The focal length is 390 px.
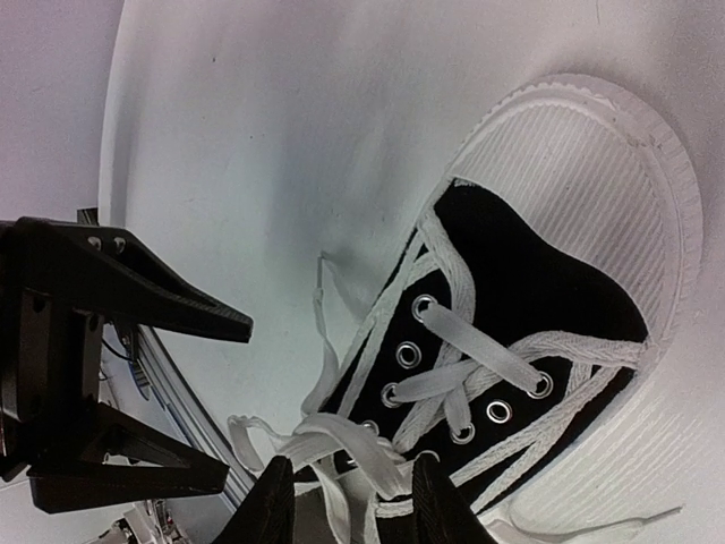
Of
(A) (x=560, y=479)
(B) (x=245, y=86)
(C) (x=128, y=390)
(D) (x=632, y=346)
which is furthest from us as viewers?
(C) (x=128, y=390)

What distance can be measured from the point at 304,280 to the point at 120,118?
1.316 ft

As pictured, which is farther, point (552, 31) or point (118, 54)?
point (118, 54)

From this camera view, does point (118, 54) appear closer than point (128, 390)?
Yes

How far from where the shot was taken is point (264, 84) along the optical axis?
220mm

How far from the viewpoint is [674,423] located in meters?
0.106

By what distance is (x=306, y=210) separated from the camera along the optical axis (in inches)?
8.48

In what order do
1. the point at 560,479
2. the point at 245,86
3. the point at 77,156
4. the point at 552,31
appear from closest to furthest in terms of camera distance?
the point at 552,31, the point at 560,479, the point at 245,86, the point at 77,156

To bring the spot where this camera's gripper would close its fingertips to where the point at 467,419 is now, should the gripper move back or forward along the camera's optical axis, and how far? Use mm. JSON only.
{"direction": "forward", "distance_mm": 21}

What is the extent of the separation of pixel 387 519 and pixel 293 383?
0.487ft

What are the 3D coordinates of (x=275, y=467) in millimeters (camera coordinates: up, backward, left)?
(-46, -84, 19)

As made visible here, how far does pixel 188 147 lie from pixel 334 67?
17.5 centimetres

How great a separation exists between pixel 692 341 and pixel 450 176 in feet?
0.346

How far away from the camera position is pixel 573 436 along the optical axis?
0.101 m

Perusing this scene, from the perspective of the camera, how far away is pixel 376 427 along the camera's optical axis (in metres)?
0.120

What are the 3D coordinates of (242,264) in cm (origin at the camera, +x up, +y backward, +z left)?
(0.6, -26.9, 7.9)

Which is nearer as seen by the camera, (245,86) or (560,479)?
(560,479)

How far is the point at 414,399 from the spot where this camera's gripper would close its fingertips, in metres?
0.029

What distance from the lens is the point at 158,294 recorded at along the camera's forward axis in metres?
0.113

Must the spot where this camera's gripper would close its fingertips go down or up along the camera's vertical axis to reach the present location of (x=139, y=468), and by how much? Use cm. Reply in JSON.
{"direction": "down", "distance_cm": 2.5}

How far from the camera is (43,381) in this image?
0.109 metres

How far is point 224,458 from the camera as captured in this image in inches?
14.01

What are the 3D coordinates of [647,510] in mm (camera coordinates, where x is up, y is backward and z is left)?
(-102, -113, -126)

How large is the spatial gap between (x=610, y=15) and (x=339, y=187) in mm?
148

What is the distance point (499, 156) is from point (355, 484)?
119 mm

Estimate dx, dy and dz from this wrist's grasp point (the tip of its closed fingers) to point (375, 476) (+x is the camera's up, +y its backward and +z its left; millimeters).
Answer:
(-8, -10, -4)

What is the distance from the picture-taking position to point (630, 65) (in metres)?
0.097
